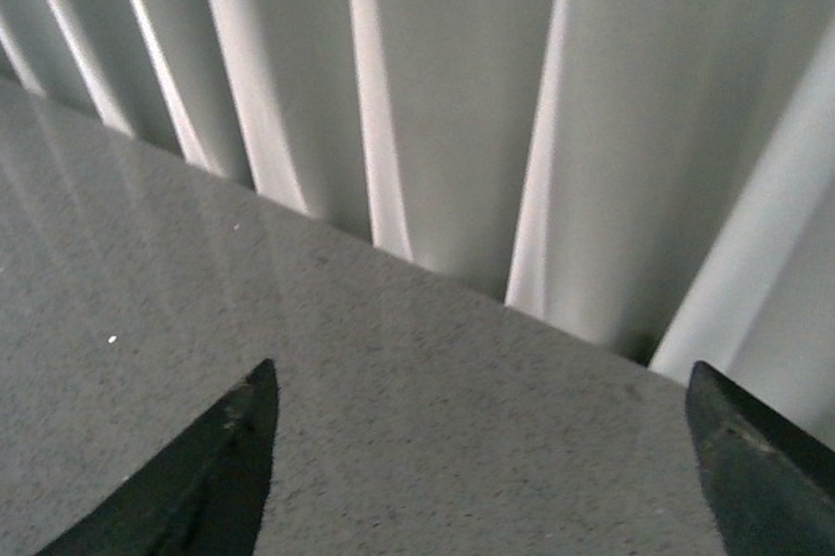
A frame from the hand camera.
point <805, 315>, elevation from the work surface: 10 centimetres
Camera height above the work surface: 38 centimetres
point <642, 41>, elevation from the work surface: 24 centimetres
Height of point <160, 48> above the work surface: 15 centimetres
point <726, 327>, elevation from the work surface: 7 centimetres
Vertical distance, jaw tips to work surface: 30 centimetres
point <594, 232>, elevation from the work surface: 11 centimetres
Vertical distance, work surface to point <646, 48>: 24 centimetres
